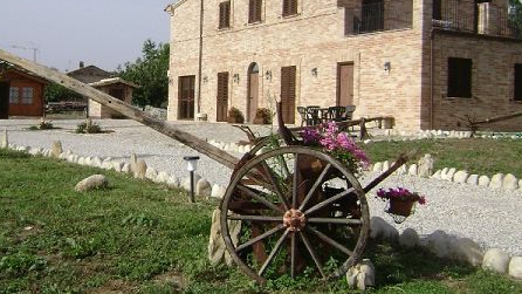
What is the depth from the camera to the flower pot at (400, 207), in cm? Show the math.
Edge pixels: (388, 207), (414, 207)
True size across the line of sight: about 20.6 cm
Apparent size = 414 - 388 = 26 px
Focal length: about 660 px
Distance from the camera = focal length * true size / apparent size = 660 * 20.6 / 26 = 522.9 cm
